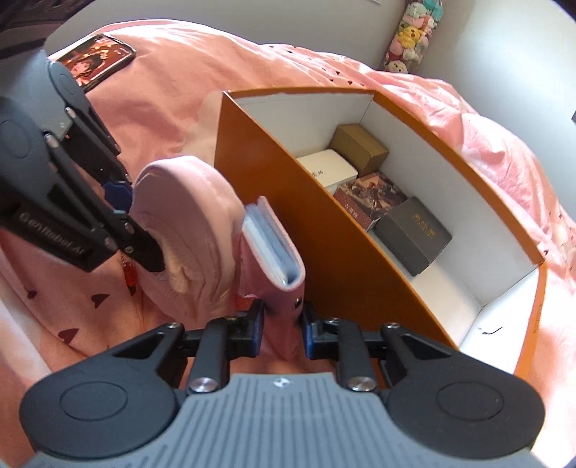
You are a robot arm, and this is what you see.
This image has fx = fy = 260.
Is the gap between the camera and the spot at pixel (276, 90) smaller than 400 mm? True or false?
true
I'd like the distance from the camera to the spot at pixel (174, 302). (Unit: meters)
0.158 m
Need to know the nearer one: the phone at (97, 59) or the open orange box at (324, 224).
the open orange box
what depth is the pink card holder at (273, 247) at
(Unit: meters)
0.120 m
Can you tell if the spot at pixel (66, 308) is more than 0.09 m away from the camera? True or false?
true
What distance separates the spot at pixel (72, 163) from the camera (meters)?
0.087 m
